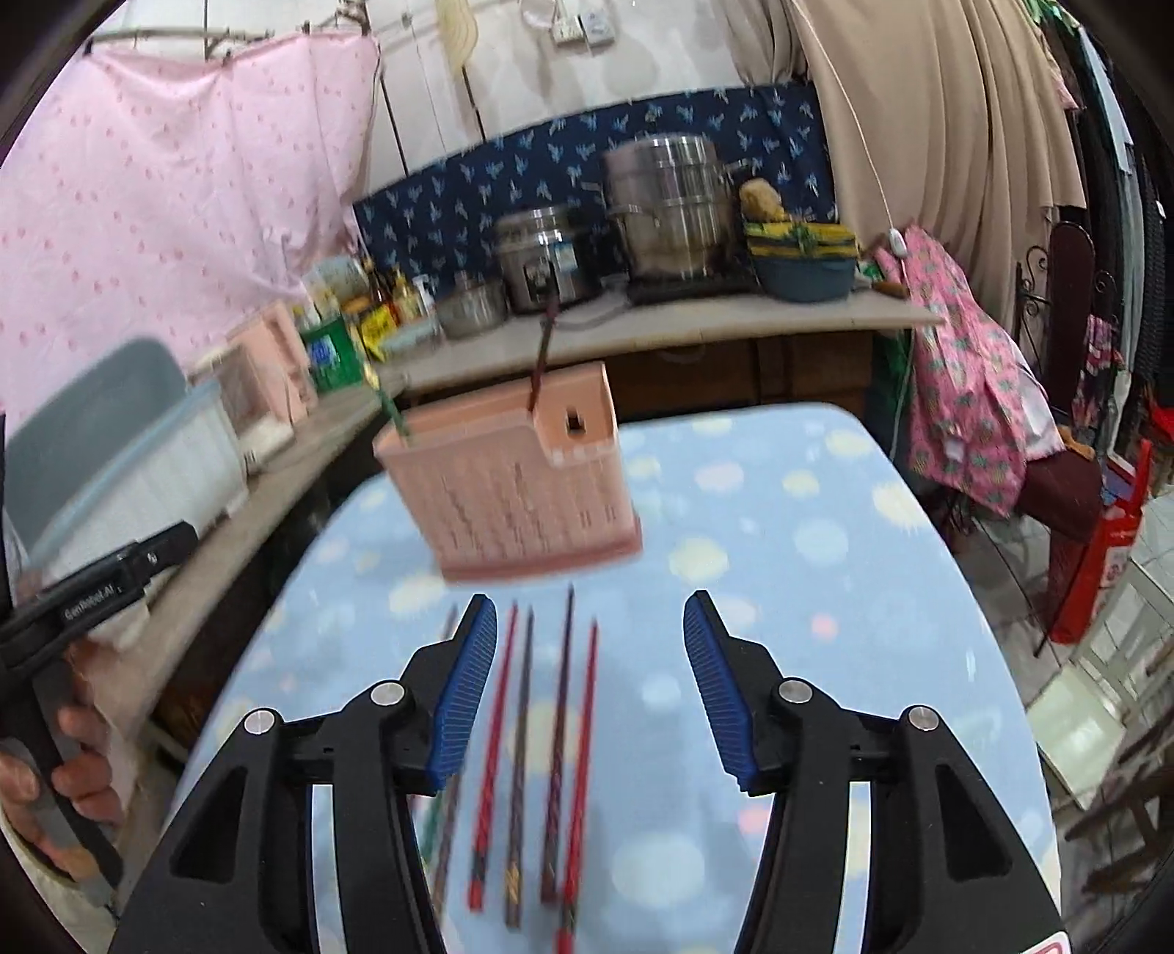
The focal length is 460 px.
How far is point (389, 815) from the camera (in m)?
0.047
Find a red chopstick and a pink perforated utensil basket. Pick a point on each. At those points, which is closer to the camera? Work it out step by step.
Red chopstick: at (483, 836), depth ≈ 20.6 cm
Pink perforated utensil basket: at (507, 492), depth ≈ 33.9 cm
Compare the depths: 20.6 < 33.9
Closer to the camera: red chopstick
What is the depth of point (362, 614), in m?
0.393
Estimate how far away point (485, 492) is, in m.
0.339
